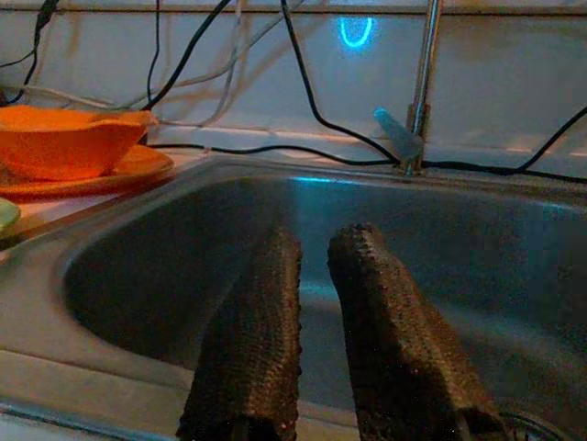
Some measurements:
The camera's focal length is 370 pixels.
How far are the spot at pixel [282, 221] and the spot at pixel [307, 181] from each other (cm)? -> 5.3 cm
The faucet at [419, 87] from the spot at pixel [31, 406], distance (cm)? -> 44.5 cm
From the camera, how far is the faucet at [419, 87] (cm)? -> 43.2 cm
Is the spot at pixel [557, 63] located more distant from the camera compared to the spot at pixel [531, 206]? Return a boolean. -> true
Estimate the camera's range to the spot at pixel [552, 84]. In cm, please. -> 42.6 cm
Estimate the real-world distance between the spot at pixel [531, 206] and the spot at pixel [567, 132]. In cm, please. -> 14.6 cm
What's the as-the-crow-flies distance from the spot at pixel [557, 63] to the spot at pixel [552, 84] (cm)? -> 2.3 cm
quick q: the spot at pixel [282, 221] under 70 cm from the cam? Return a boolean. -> true
